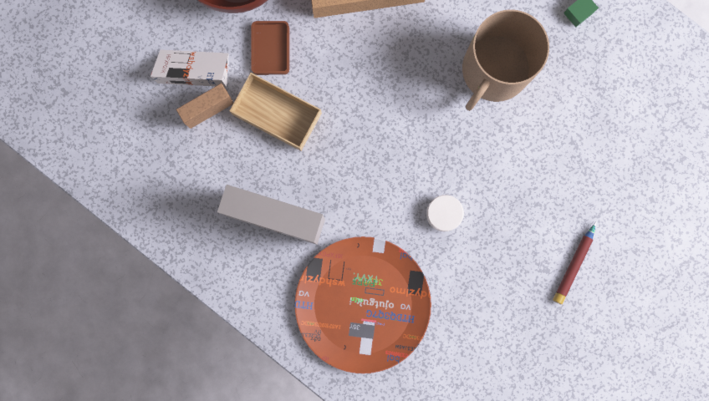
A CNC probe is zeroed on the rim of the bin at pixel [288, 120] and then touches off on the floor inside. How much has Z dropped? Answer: ~1.0in
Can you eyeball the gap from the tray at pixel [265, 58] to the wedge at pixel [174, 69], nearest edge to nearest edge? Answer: ~1.2in
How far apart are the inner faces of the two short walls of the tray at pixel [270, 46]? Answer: ~2.5in
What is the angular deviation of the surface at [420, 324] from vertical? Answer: ~67 deg
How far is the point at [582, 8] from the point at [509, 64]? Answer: ~4.6in
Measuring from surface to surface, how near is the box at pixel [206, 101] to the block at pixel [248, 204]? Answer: ~4.0in
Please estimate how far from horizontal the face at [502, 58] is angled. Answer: ~0 deg
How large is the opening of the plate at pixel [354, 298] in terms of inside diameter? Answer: ~6.7in
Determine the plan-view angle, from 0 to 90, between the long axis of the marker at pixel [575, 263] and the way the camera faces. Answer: ~26 deg
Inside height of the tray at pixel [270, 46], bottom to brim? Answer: ~0.3in
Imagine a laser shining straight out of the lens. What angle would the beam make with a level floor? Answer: ~85 deg
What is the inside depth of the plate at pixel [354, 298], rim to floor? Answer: ~0.4in
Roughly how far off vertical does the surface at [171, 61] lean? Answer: ~47 deg
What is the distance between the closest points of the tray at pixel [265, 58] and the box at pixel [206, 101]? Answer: ~1.6in
